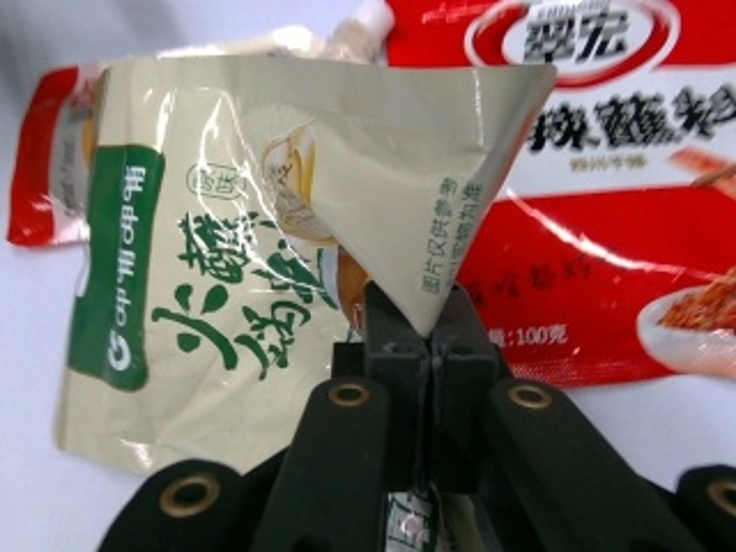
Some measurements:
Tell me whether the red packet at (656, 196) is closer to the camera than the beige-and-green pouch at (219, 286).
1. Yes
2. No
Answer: 2.
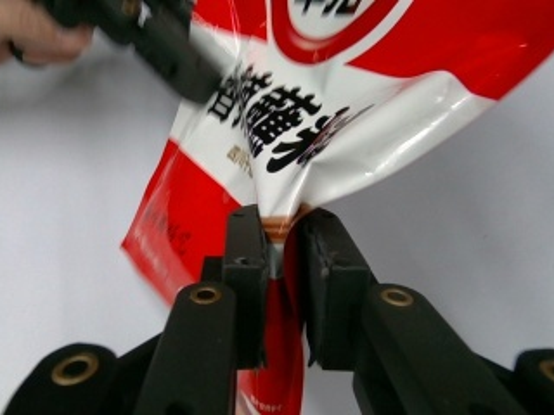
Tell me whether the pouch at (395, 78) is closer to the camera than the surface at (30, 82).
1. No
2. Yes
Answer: 2.
